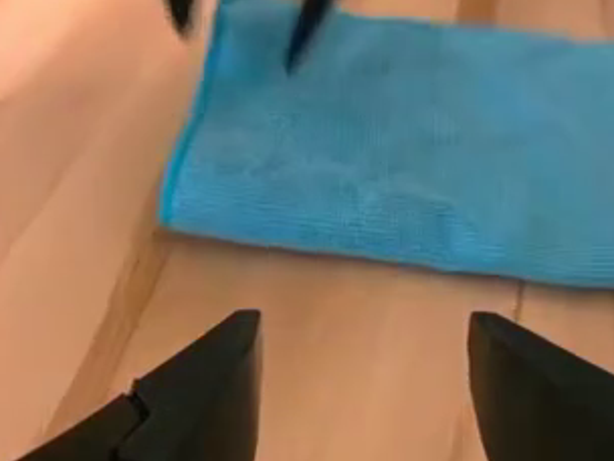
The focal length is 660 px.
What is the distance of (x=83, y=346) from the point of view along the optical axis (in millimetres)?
206

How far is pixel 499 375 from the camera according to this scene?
9.1 cm

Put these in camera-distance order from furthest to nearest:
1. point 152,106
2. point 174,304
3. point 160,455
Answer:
1. point 152,106
2. point 174,304
3. point 160,455

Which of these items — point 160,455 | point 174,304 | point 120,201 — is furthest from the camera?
point 120,201

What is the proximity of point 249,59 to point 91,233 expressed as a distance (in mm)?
106

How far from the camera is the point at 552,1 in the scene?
1.117ft

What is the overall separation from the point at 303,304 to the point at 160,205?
6.7 centimetres

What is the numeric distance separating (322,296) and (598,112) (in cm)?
15.5

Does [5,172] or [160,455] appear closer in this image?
[160,455]

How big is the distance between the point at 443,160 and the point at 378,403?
107mm

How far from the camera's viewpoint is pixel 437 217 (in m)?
0.244

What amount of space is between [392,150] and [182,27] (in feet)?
0.331

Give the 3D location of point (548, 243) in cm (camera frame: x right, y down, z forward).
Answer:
(8.8, 0.5, 23.8)

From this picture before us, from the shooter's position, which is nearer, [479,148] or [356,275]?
[356,275]

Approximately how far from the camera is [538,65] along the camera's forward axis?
0.295 m

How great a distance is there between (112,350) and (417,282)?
0.103 m

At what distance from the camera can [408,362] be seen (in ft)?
0.680

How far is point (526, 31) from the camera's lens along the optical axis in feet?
1.056

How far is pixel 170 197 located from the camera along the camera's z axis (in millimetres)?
240

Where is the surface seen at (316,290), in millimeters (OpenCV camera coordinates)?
(3, 20, 223)

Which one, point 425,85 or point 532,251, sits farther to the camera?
point 425,85

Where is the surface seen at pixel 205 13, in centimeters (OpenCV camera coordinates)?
(-5.1, -10.8, 32.3)

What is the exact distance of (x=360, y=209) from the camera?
0.245m
